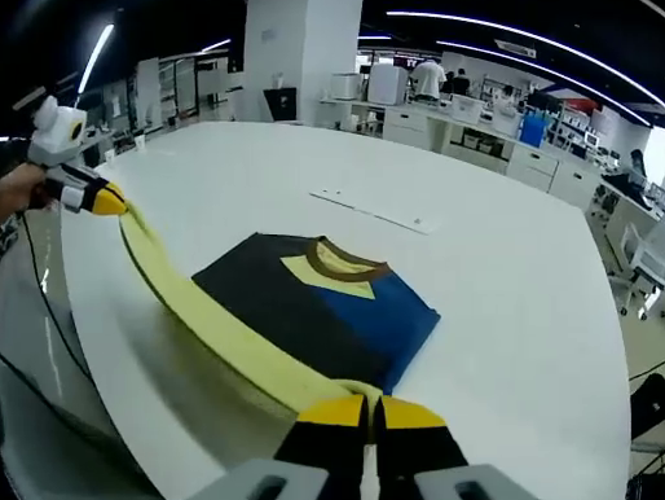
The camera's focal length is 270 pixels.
[INFO] table pixel: 520,302
[INFO] sensor-to-spot at pixel 145,149 distance: 123.3 centimetres.
[INFO] strip in frame: Yes.
[INFO] the spot at pixel 320,181 ↔ the spot at pixel 340,228 distance: 22.7 centimetres.
